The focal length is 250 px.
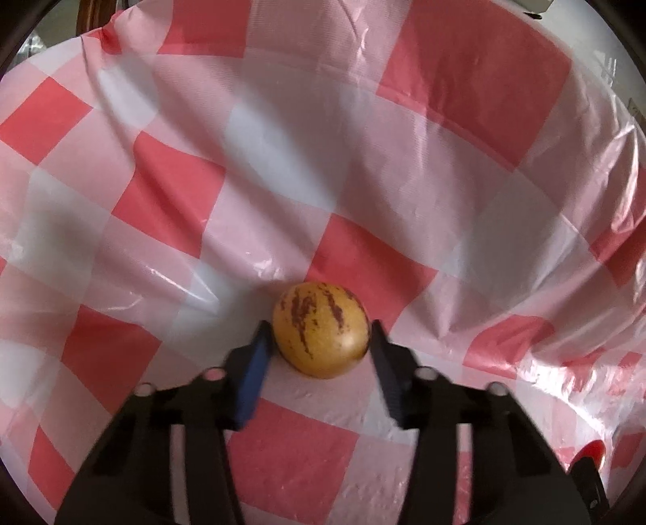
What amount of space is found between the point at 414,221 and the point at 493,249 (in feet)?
0.132

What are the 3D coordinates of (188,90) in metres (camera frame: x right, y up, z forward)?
(-0.061, 0.080, 0.079)

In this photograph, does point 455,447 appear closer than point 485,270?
Yes

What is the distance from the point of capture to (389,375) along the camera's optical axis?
84 millimetres

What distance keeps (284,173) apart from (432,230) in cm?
6.5

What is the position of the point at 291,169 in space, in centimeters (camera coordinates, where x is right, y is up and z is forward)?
(-1.3, 3.9, 9.5)

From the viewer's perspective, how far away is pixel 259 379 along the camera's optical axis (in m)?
0.085

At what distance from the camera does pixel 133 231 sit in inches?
3.86

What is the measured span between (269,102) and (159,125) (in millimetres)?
65

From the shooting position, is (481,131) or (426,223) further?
(426,223)

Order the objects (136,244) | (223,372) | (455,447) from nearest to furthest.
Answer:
(455,447), (223,372), (136,244)

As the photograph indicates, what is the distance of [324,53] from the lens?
0.197 ft

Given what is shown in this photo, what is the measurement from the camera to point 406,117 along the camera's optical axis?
69 mm

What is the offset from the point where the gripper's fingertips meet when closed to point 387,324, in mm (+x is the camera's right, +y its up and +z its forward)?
(36, 3, 1)

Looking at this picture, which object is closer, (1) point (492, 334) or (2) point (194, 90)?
(2) point (194, 90)

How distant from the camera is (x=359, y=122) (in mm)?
74

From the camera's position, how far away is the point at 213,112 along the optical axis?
85 mm

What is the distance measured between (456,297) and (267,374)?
103mm

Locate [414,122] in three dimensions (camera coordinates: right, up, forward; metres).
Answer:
(0.031, 0.048, 0.070)

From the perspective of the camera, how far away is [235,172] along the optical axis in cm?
10.3

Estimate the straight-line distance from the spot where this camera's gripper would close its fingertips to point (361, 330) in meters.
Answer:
0.034

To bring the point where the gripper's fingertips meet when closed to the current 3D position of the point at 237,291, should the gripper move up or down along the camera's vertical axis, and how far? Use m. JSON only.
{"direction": "up", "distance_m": 0.021}

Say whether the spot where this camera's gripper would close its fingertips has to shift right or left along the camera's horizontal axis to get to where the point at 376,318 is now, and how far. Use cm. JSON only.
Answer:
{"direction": "right", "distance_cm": 2.9}

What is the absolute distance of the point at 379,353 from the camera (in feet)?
0.317

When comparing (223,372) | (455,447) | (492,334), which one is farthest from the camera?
(492,334)

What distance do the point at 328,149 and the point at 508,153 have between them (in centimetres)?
6.7

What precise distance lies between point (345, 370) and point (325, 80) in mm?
114
